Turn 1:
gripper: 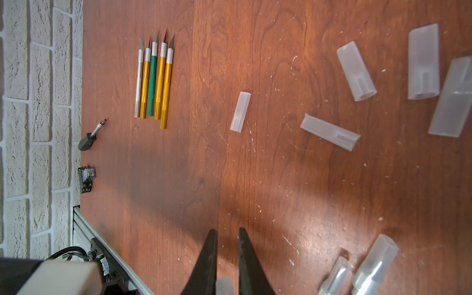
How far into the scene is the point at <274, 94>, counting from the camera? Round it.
16 cm
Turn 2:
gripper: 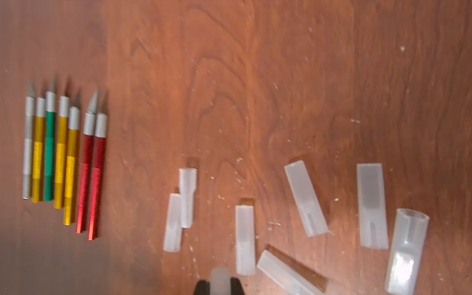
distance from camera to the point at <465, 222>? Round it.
13 cm
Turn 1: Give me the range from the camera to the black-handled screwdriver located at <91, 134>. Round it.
43 cm
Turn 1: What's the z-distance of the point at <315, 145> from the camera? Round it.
14 cm
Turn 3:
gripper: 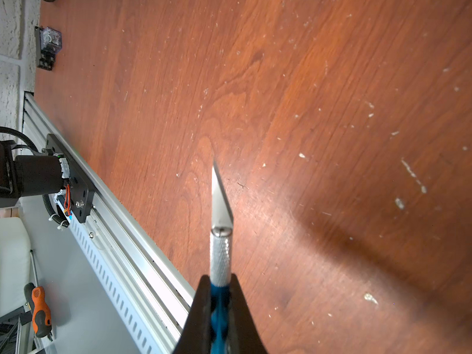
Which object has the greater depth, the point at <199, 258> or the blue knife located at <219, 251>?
the point at <199, 258>
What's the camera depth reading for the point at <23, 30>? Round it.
40 cm
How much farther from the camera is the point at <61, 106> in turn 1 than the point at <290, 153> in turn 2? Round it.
36 cm
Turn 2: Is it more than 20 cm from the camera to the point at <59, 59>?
yes
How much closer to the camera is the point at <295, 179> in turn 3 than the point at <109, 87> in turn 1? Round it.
25 cm
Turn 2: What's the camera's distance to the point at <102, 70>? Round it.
24 cm
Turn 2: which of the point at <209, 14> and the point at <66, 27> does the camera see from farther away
the point at <66, 27>
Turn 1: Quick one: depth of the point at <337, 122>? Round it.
13 cm
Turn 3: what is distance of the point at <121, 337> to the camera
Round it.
27 cm
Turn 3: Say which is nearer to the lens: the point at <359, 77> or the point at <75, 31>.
the point at <359, 77>
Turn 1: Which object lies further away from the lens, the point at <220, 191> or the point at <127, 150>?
the point at <127, 150>
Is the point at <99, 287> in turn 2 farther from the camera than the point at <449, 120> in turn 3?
yes
